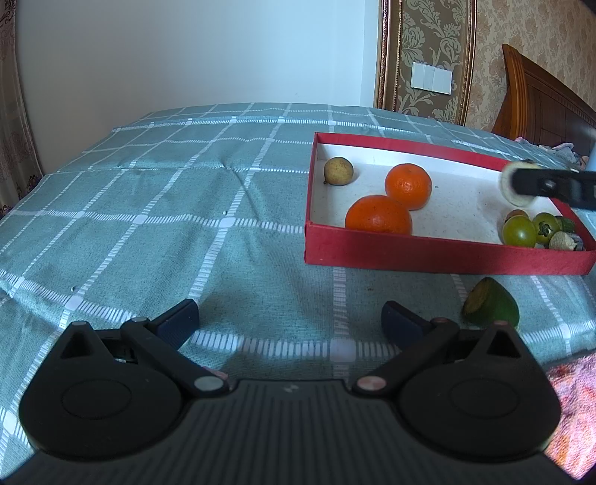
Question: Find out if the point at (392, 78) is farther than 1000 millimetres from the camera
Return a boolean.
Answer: false

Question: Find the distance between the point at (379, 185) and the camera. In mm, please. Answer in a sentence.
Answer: The point at (379, 185) has a depth from the camera of 274 millimetres.

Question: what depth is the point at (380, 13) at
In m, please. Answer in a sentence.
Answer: In camera coordinates, the point at (380, 13) has a depth of 0.590 metres.

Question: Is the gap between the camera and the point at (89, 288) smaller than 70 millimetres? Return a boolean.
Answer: false

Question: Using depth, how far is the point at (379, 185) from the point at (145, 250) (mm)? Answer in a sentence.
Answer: The distance of the point at (379, 185) from the point at (145, 250) is about 228 millimetres.

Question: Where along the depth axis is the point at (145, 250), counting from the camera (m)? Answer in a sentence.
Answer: The distance from the camera to the point at (145, 250) is 0.197 metres.

